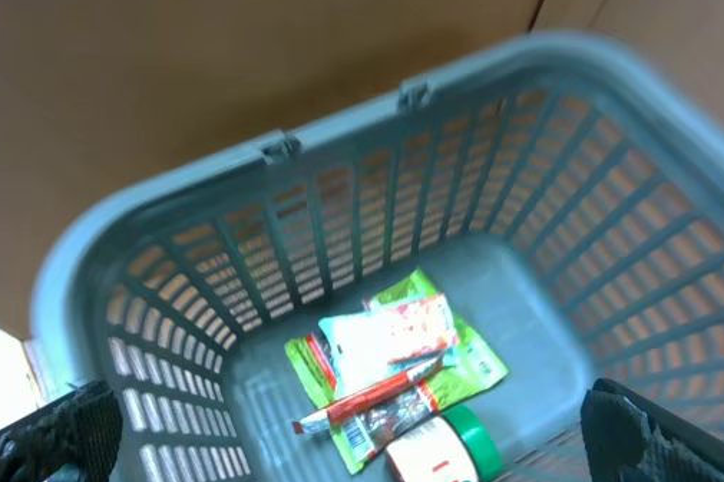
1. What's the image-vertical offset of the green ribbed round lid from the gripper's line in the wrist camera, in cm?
Down by 24.7 centimeters.
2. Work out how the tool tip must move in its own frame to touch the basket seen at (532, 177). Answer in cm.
Right by 17.3 centimeters / down by 7.1 centimeters / forward by 36.1 centimeters.
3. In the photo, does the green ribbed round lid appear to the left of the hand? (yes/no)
No.
